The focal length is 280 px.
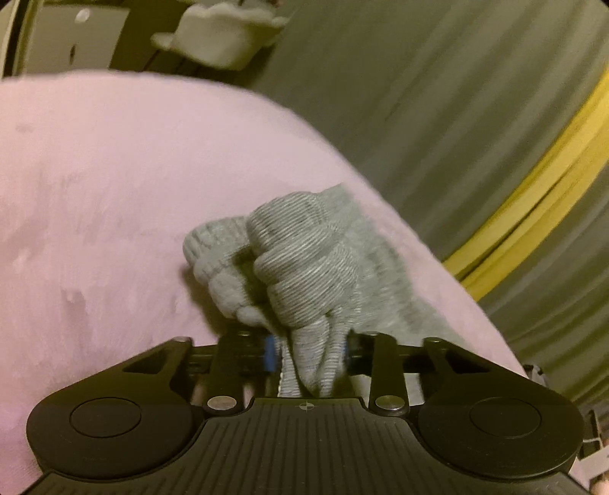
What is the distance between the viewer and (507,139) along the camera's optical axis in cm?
82.6

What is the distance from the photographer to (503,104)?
0.787 meters

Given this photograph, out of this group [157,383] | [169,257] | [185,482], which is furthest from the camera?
[169,257]

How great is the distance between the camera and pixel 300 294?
116 mm

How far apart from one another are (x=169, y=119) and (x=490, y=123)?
1.106 meters

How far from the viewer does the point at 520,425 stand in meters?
0.042

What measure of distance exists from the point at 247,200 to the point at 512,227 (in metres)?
1.116

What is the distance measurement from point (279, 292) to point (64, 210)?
0.139 meters

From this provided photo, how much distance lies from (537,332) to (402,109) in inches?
46.87

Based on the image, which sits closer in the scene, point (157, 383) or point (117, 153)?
point (157, 383)

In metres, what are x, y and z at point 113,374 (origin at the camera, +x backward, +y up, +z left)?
(-0.061, -0.034, 0.053)

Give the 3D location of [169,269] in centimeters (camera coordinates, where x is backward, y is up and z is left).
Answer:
(-14.8, -0.9, 7.5)

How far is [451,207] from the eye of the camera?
1028mm

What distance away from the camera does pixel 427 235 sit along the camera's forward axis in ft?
3.645

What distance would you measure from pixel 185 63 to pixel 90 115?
113.2cm

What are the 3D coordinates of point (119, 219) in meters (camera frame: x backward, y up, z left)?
(-0.146, 0.021, 0.112)

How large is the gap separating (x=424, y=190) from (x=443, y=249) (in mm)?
259

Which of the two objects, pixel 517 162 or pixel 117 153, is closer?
pixel 117 153

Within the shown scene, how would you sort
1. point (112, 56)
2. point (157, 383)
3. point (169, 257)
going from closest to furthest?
point (157, 383), point (169, 257), point (112, 56)

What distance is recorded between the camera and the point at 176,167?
0.204 m

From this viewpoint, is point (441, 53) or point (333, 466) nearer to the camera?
point (333, 466)

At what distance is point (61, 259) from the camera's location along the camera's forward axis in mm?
108

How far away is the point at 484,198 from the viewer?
3.117ft
